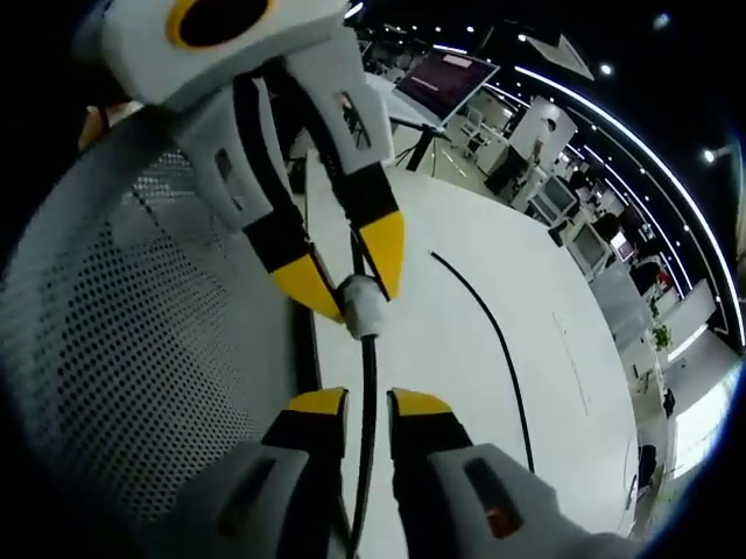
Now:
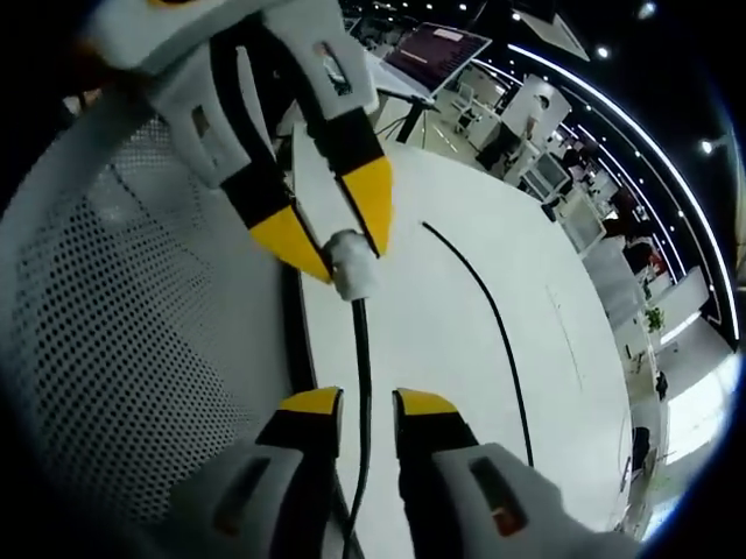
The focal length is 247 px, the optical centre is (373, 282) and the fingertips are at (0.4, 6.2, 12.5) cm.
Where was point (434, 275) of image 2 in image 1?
[441, 304]
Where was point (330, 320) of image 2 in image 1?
[338, 344]
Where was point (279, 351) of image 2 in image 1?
[288, 370]
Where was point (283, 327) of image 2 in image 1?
[294, 346]
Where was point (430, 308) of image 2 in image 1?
[437, 335]
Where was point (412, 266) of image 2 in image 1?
[420, 295]
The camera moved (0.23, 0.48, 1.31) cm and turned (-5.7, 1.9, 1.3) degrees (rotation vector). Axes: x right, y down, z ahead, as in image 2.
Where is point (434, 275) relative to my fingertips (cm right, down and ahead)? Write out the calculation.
Same point in image 1: (441, 304)
Lens distortion: small
Without the rotation = (441, 304) rotated by (5.7, -1.9, -1.3) degrees = (432, 278)
Shift in y = 278 - 275 = 3 px, too small to triangulate
Depth ≈ 36.1 cm
Right of the camera ≈ 9.1 cm
Down from the camera ≈ -1.1 cm
Offset = (right, down, depth) - fingertips = (9.1, -1.1, 36.1) - (0.4, 6.2, 12.5) = (8.7, -7.3, 23.6) cm
Is that point where the fingertips would close? no
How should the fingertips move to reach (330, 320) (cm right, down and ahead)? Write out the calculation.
Same point in image 1: (338, 344)
Lens distortion: small
Without the rotation = (338, 344) rotated by (5.7, -1.9, -1.3) degrees = (331, 320)
Shift in x = 331 - 330 = 1 px, too small to triangulate
Depth ≈ 26.2 cm
Right of the camera = (x - centre x) * depth / focal length = (330 - 373) * 26.2 / 247 = -4.6 cm
Down from the camera = (y - centre y) * depth / focal length = (320 - 282) * 26.2 / 247 = 4.0 cm
Offset = (right, down, depth) - fingertips = (-4.6, 4.0, 26.2) - (0.4, 6.2, 12.5) = (-5.0, -2.2, 13.7) cm
Is that point where the fingertips would close? no
